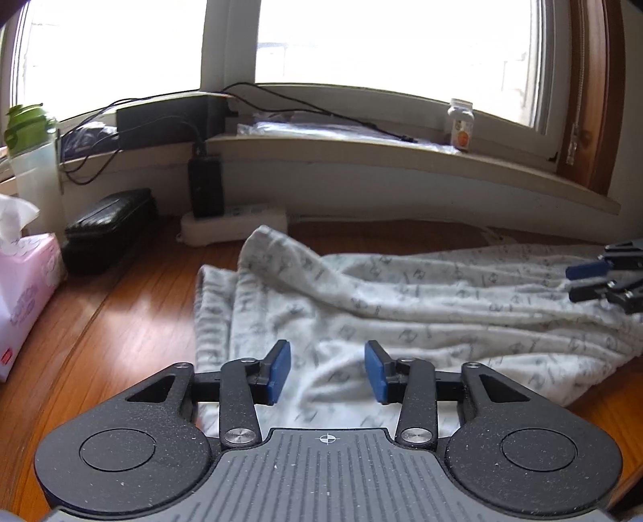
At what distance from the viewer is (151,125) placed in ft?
0.924

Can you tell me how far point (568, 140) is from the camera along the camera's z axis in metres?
0.434

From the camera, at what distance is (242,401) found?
76 millimetres

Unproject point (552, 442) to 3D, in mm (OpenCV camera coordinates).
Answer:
(53, 40, 48)

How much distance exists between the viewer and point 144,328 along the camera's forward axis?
20.6cm

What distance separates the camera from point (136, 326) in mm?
206

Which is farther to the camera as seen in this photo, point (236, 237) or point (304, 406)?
point (236, 237)

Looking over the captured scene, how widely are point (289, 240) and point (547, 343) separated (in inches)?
9.04

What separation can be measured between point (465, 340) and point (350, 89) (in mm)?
398

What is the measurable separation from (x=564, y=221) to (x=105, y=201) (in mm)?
756

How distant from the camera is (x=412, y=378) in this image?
3.57 inches

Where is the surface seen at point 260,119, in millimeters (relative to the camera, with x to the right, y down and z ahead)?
(-94, -217, 372)

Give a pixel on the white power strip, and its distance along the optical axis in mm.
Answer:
(235, 227), 325 mm

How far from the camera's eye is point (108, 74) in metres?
0.376

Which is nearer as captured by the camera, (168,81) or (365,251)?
(365,251)

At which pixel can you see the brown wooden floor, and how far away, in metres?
(133,305), 0.226 metres

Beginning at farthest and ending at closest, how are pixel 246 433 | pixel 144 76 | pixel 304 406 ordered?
pixel 144 76, pixel 304 406, pixel 246 433

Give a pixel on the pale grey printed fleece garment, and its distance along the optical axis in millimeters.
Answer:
(402, 305), 229 millimeters

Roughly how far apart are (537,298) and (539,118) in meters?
0.462

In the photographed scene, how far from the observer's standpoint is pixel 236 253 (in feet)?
1.023
